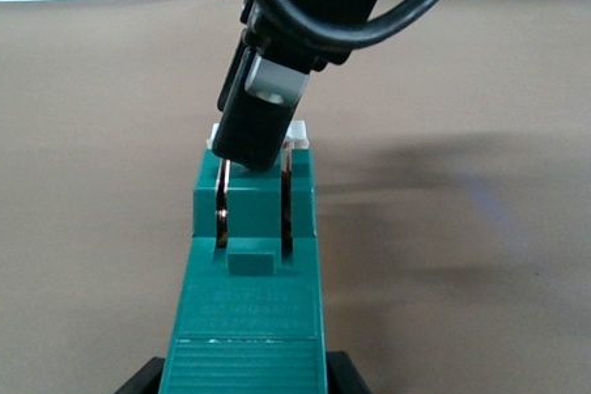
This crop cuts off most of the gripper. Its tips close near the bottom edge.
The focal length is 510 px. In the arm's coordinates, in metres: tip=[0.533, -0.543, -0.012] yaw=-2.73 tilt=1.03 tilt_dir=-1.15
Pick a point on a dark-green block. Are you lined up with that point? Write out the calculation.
Dark-green block: at (246, 323)
Going straight down, the gripper lands at: (249, 376)
Gap right in the picture: about 0.002 m
Gap up in the picture: about -0.005 m (as if seen from straight overhead; perspective puts the point's pixel above the landing spot)
Picture right, in the arm's axes = (cos(yaw), sin(yaw)) = (cos(-2.73), sin(-2.73)) = (-0.916, -0.400)
Picture up, in the arm's axes = (-sin(yaw), cos(yaw)) = (0.400, -0.916)
Move = gap right * picture right + gap up * picture up = 0.002 * (-0.916, -0.400) + (-0.005) * (0.400, -0.916) = (-0.004, 0.004) m
Goal = tip + move = (0.533, -0.543) + (-0.004, 0.004) = (0.529, -0.539) m
Distance to move = sqrt((-0.004)^2 + 0.004^2) = 0.006 m
Lined up (within 0.02 m)? 0.006 < 0.02, so yes
